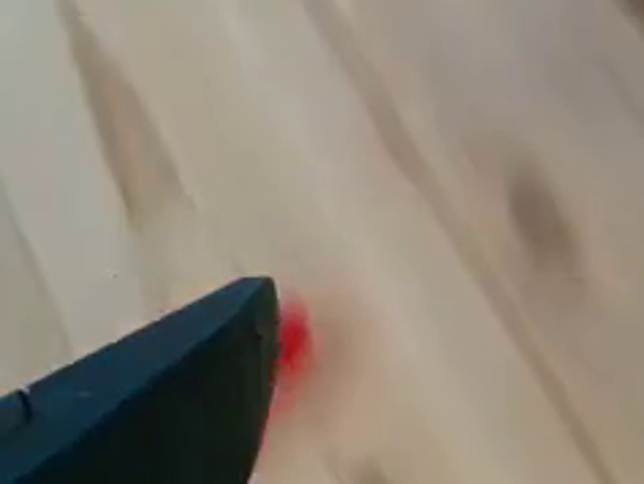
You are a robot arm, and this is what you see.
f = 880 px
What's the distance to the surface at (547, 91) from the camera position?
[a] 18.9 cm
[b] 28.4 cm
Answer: [b] 28.4 cm
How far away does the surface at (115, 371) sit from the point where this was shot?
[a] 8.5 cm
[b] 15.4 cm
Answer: [a] 8.5 cm
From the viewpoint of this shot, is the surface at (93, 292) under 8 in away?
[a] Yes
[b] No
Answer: [b] No
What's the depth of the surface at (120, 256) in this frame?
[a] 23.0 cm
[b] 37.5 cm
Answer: [b] 37.5 cm
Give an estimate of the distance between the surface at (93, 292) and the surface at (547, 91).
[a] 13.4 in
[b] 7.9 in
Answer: [b] 7.9 in
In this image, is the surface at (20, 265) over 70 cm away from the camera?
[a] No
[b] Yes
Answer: [a] No
